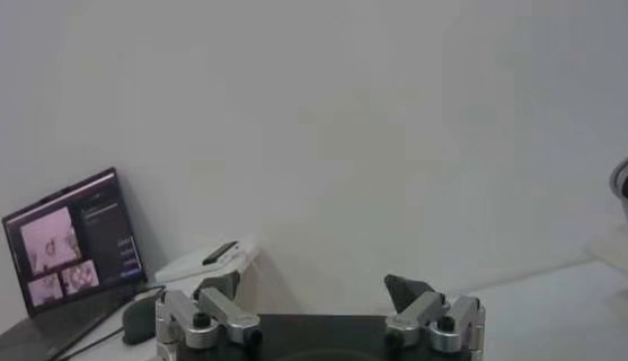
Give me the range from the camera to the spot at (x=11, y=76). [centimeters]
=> Roughly 78.6 cm
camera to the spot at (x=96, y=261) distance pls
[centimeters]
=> Roughly 79.0 cm
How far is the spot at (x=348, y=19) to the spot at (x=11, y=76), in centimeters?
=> Roughly 74.0 cm
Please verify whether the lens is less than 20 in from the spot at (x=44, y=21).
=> No
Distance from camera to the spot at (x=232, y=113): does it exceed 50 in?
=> No
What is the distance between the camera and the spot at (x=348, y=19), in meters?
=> Roughly 0.626 m
